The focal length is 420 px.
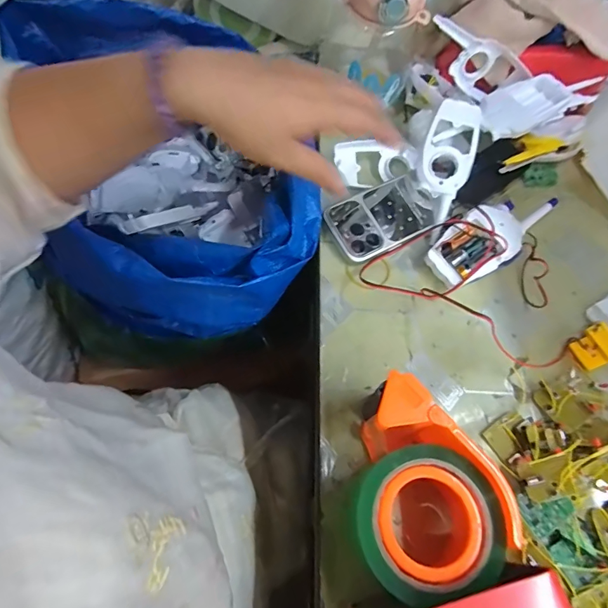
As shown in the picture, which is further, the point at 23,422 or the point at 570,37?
the point at 570,37

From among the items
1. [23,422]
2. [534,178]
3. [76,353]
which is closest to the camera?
[23,422]

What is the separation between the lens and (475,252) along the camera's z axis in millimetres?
447

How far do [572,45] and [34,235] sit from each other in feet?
1.97

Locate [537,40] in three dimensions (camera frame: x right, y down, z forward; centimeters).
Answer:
(27.3, -30.8, 49.2)

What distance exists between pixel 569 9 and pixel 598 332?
36.8cm

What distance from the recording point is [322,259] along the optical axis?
1.495 feet

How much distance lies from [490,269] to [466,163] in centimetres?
12.3

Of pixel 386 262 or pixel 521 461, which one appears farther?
pixel 386 262

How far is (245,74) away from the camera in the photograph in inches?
10.02

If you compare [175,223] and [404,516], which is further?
[175,223]

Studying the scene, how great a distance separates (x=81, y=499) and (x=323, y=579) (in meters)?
0.20

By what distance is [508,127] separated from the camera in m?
0.48

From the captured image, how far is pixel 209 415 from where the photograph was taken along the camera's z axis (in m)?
0.47

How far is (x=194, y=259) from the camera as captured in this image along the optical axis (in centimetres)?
42.2

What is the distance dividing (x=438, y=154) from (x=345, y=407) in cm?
29.8

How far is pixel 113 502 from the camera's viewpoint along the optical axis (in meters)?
0.25

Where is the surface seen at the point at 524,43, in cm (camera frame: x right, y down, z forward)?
(25.7, -30.3, 49.0)

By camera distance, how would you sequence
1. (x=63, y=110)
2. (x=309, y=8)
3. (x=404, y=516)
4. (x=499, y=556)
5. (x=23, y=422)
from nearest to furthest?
1. (x=23, y=422)
2. (x=63, y=110)
3. (x=499, y=556)
4. (x=404, y=516)
5. (x=309, y=8)

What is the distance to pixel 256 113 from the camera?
26.3cm

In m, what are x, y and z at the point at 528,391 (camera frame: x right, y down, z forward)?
(0.214, 0.083, 0.402)

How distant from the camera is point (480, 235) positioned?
445 millimetres

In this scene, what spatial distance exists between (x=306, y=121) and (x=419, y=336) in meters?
0.24
